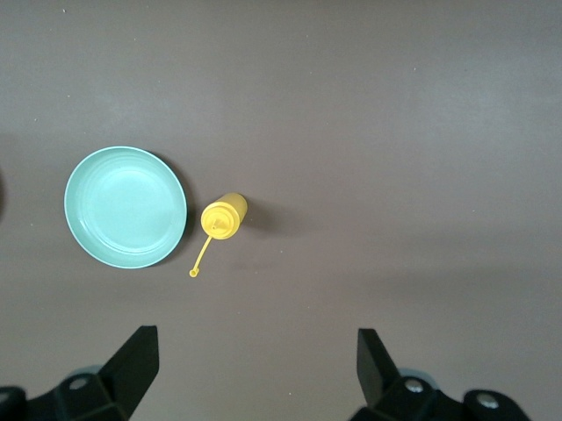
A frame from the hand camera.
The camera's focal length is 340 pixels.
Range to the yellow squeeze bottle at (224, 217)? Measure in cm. 40.8
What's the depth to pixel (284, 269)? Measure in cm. 57.6
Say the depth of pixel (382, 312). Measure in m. 0.582
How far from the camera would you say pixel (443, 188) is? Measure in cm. 54.4
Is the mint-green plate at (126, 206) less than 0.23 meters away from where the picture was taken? nope
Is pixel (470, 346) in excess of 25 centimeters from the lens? yep
